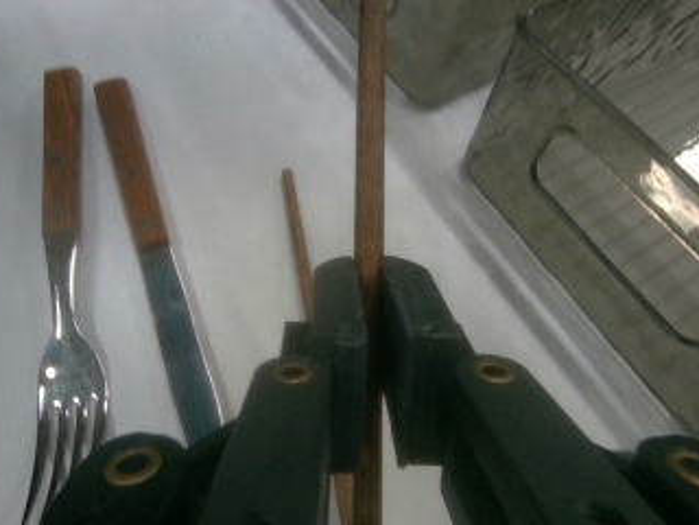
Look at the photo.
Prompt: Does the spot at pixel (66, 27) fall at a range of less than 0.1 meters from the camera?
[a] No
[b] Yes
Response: a

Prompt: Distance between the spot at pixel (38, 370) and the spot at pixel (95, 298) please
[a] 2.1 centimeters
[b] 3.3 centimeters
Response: b

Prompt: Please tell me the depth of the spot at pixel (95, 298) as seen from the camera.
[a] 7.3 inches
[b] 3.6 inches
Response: a

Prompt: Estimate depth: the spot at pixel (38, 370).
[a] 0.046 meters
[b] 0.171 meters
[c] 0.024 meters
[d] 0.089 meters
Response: b

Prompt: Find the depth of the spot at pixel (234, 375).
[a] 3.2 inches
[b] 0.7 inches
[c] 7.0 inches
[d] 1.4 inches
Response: c

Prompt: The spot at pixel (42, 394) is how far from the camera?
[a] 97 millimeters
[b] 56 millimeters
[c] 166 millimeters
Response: c

